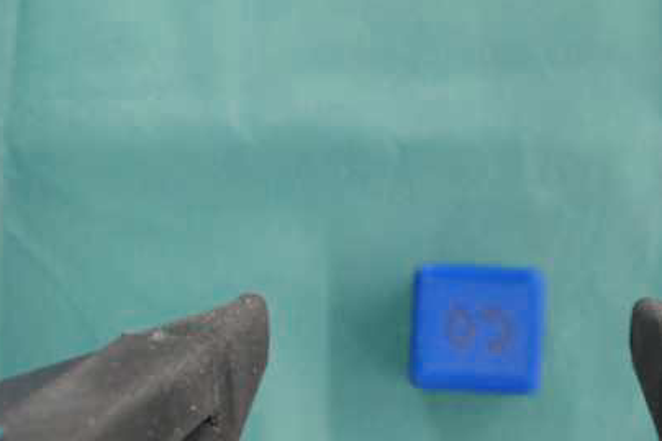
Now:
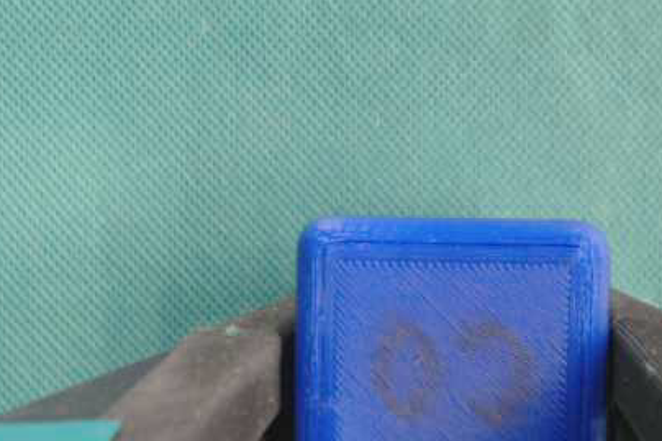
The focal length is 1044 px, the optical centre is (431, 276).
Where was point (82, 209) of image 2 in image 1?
[280, 263]
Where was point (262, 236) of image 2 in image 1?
[374, 278]
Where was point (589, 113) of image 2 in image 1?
[542, 215]
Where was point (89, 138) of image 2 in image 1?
[284, 227]
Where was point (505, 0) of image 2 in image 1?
[499, 157]
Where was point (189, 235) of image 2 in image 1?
[335, 277]
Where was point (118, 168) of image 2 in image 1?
[299, 242]
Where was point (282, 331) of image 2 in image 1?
on the gripper
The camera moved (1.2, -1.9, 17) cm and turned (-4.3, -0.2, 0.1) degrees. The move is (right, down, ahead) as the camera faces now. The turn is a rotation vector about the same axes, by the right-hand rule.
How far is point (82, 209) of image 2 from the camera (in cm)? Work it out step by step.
In image 1: (280, 263)
Lens distortion: small
Corrected for the turn = (280, 263) rotated by (4.3, 0.2, -0.1) degrees = (283, 185)
Disparity in x = 283 - 82 = 201 px
Pixels from centre = 283 - 431 = -148 px
Depth = (focal length * move right - pixels from centre * move ahead) / disparity = (1044 * 1.2 - (-148) * 17) / 201 = (1252.8 - (-2516)) / 201 = 3768.8 / 201 = 18.8 cm
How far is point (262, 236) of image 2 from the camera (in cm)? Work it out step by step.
In image 1: (374, 278)
Lens distortion: small
Corrected for the turn = (374, 278) rotated by (4.3, 0.2, -0.1) degrees = (377, 200)
Disparity in x = 377 - 262 = 115 px
Pixels from centre = 377 - 431 = -54 px
Depth = (focal length * move right - pixels from centre * move ahead) / disparity = (1044 * 1.2 - (-54) * 17) / 115 = (1252.8 - (-918)) / 115 = 2170.8 / 115 = 18.9 cm
